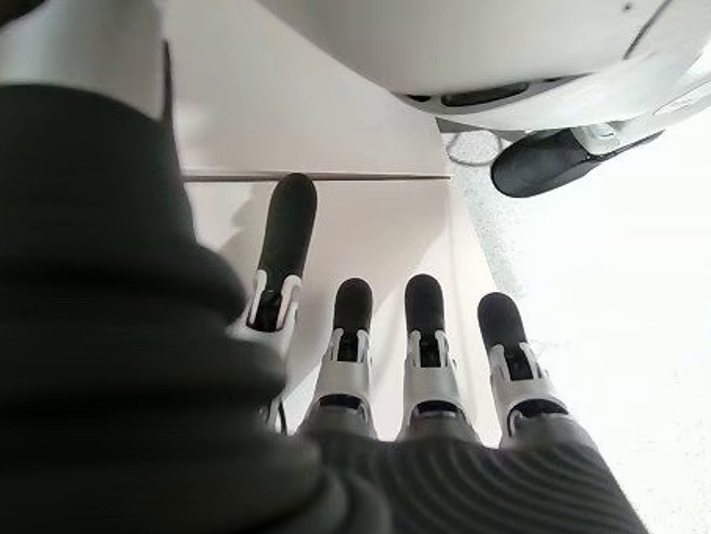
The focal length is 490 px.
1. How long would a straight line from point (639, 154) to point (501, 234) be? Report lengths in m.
0.169 metres
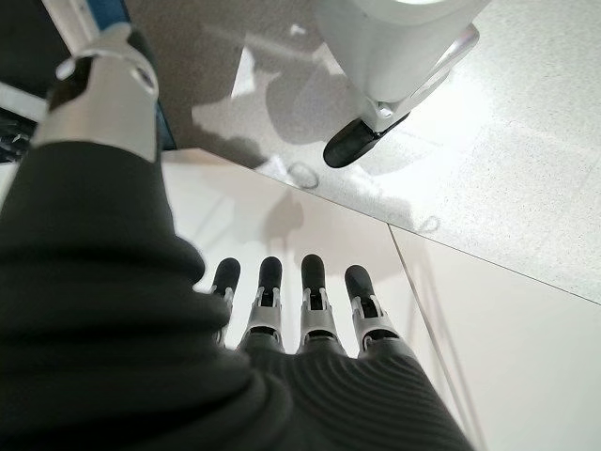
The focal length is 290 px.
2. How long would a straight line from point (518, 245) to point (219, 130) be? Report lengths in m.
0.629 metres
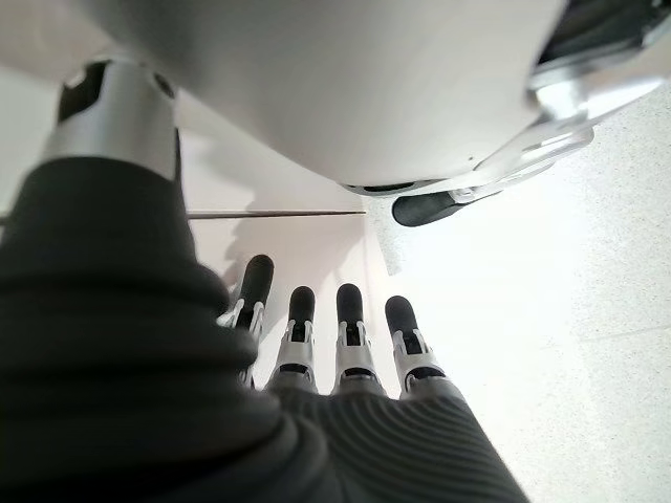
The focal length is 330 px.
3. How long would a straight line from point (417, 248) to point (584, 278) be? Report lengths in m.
0.251 metres
